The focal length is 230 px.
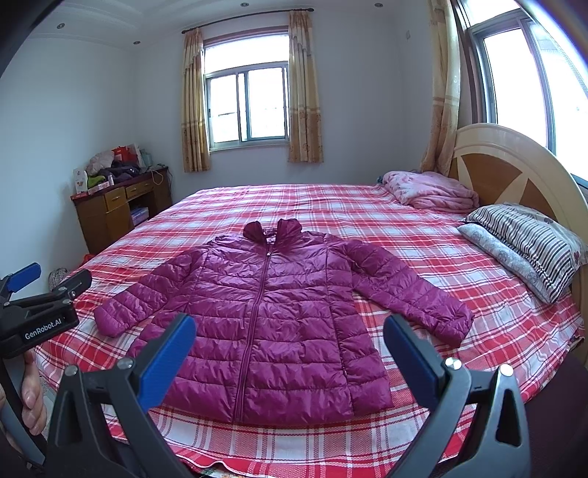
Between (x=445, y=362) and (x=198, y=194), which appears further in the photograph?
(x=198, y=194)

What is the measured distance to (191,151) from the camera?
7.269 feet

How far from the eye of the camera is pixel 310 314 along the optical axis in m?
0.40

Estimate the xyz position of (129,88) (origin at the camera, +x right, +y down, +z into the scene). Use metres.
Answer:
(-2.111, -2.171, 1.846)

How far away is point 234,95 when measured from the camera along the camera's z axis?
82.00 inches

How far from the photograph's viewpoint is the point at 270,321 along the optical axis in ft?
1.28

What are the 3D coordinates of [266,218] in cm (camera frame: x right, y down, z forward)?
(-9.0, -14.0, 94.7)

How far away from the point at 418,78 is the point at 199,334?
99.71 inches

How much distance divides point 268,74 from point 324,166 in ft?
4.16

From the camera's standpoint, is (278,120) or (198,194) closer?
(198,194)

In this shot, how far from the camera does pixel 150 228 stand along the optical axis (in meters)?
0.91

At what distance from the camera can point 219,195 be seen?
4.726ft

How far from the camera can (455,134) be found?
1.04 m

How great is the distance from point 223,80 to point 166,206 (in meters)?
1.68

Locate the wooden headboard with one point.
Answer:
(515, 173)

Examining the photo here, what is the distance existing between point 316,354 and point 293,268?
0.25m

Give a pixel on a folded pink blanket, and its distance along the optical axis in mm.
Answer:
(430, 191), 1000 mm

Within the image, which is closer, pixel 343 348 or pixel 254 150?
pixel 343 348

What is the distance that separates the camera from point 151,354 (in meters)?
0.07
